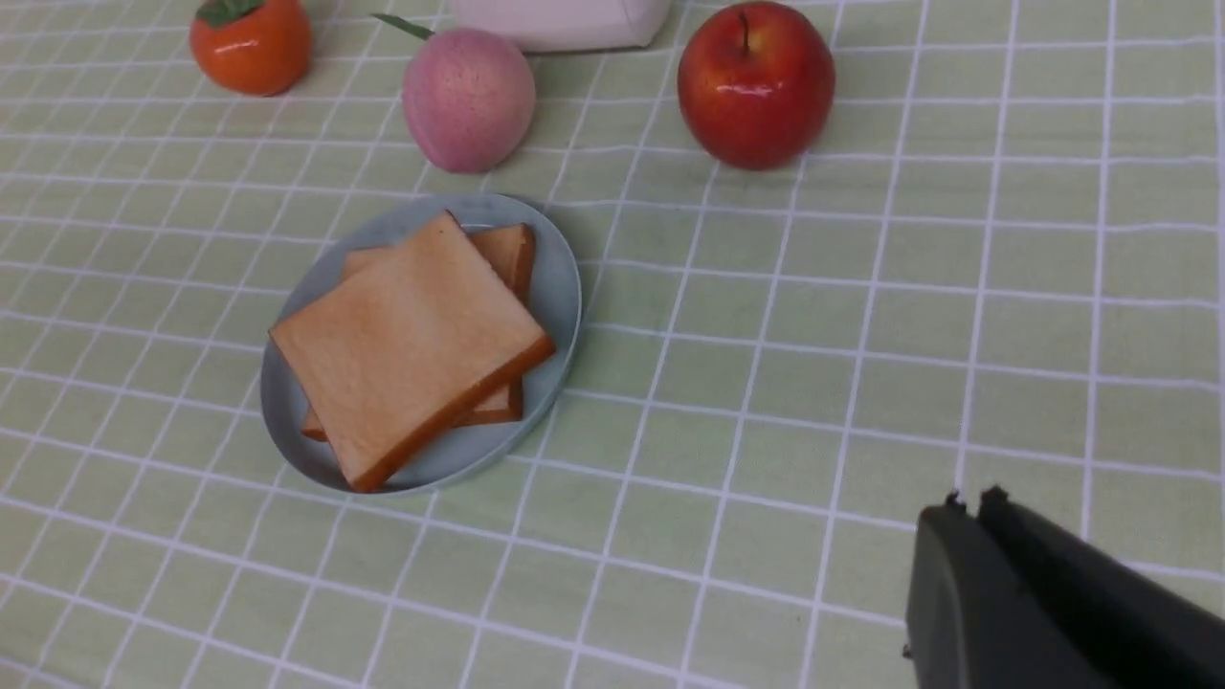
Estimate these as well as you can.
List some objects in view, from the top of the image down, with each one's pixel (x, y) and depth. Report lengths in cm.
orange persimmon: [245, 47]; 59.1 cm
red apple: [756, 80]; 41.9 cm
pink peach: [469, 100]; 48.5 cm
bread slice: [510, 251]; 47.8 cm
gray plate: [555, 297]; 46.8 cm
bread slice: [404, 347]; 44.6 cm

